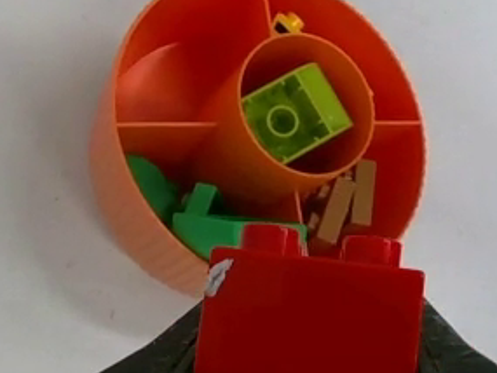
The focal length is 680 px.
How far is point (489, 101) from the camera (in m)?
0.490
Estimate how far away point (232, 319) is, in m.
0.105
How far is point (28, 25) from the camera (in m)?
0.345
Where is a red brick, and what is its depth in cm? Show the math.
Pixel: (307, 321)
Edges: (205, 298), (420, 323)
Apparent span = √((420 - 205)² + (323 - 298)²) = 216 px
True span ≈ 3.4 cm
Depth = focal length · true span / apparent span = 680 · 3.4 / 216 = 10.7 cm
